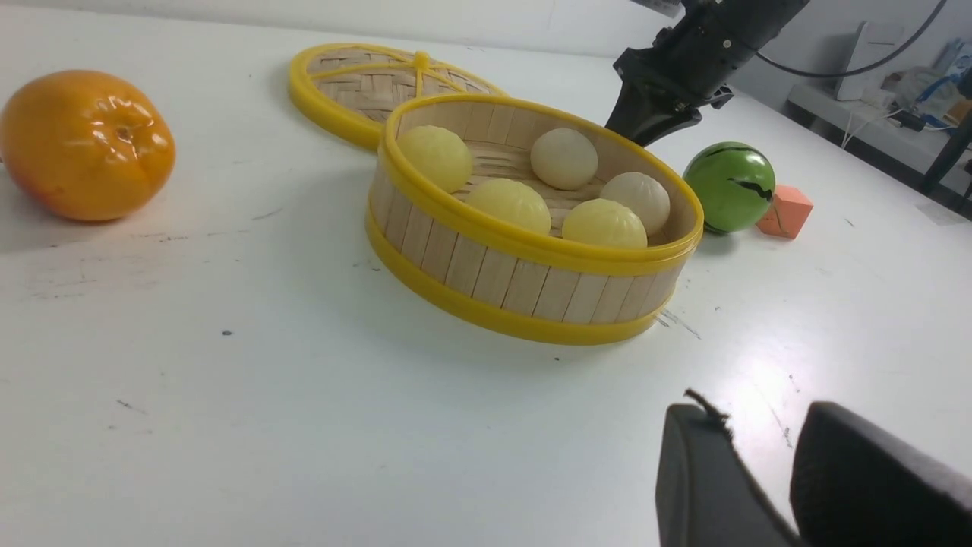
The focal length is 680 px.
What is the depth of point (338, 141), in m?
0.543
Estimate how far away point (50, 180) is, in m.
0.342
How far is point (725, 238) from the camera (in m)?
0.598
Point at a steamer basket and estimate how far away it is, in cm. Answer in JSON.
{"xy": [533, 250], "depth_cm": 37.2}
